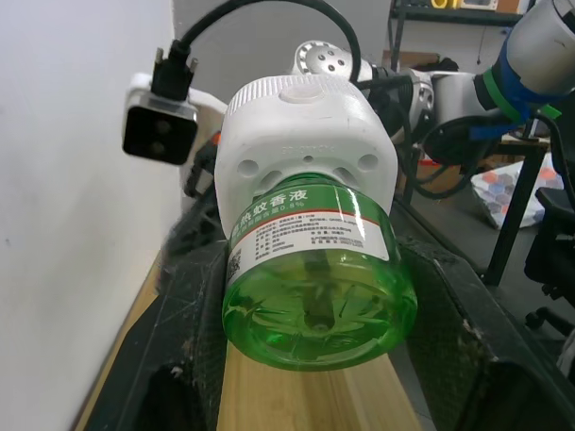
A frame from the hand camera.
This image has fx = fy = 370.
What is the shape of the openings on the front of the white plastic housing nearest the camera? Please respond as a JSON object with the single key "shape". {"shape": "rounded"}
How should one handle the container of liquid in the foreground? It should be gripped firmly but gently and kept upright, so that the liquid does not leak.
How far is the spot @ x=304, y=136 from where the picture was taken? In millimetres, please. 102 mm
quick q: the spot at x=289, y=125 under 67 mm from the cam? no
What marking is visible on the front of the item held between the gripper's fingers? It bears a green and white label printed with Chinese characters.
